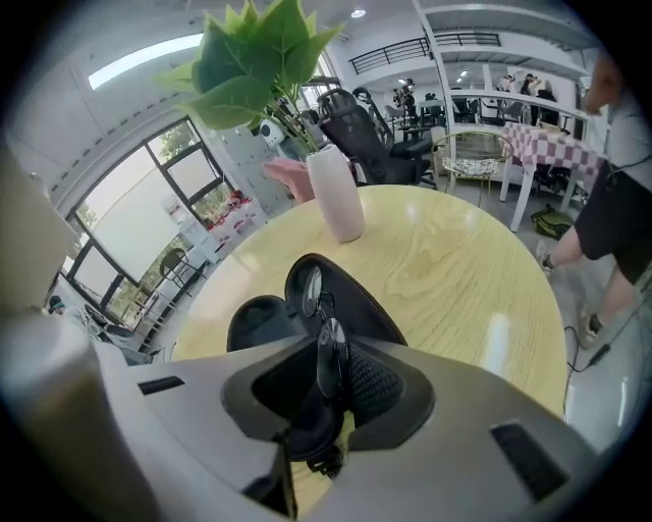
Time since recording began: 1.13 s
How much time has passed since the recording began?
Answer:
1.13 seconds have passed since the recording began.
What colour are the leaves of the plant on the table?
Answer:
Green.
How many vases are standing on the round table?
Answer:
There is one vase on the round table.
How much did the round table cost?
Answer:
Can't tell from the photo.
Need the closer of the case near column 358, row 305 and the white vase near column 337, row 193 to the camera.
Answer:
the case
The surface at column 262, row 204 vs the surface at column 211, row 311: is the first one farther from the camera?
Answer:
yep
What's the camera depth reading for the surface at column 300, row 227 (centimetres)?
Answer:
32.3 cm
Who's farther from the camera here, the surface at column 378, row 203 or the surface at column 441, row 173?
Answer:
the surface at column 441, row 173
